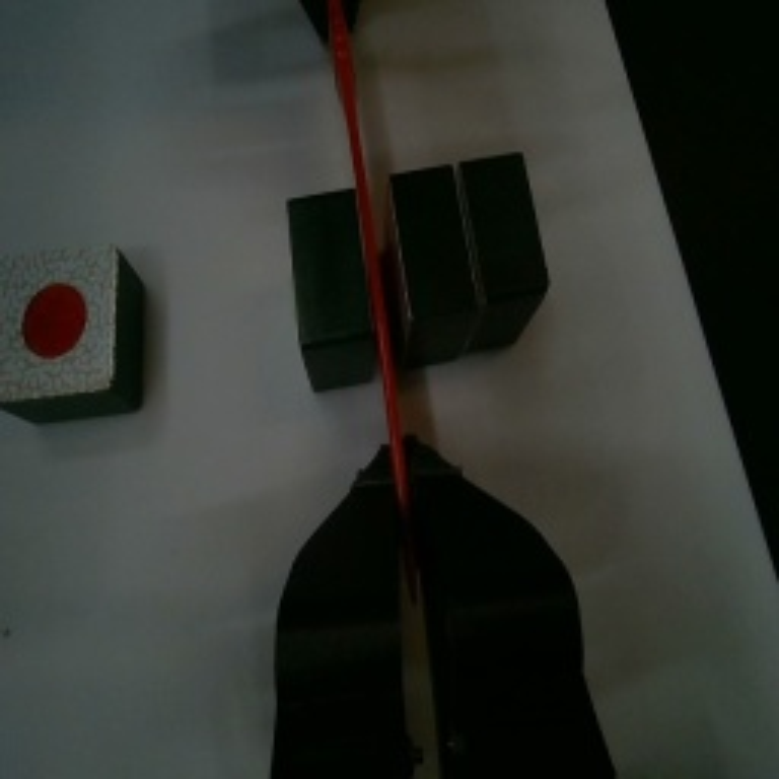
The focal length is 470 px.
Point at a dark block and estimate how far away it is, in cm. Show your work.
Location: (330, 290)
Endpoints: (296, 295), (366, 286)
Size in the image = sqrt((366 - 296)^2 + (295 - 286)^2) = 71 px
Physical size ≈ 1.8 cm
Depth = focal length * physical size / size in the image = 470 * 1.8 / 71 = 11.9 cm
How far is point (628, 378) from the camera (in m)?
0.154
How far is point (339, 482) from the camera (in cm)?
14.6
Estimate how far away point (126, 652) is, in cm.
13.5
